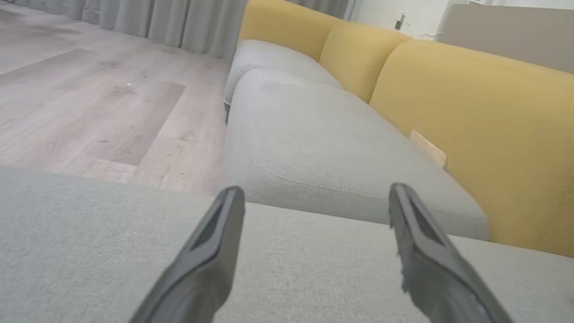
Tell me the distance from the viewpoint to point (350, 59). (in centimeters) No need to be exact.

211 cm or so.

Does point (302, 143) fall at a range of less than 50 cm from the camera? Yes or no?

no

Estimate the distance that separates point (481, 141) and point (47, 136). (in centimeters) No need to be exact.

It's about 136 cm.

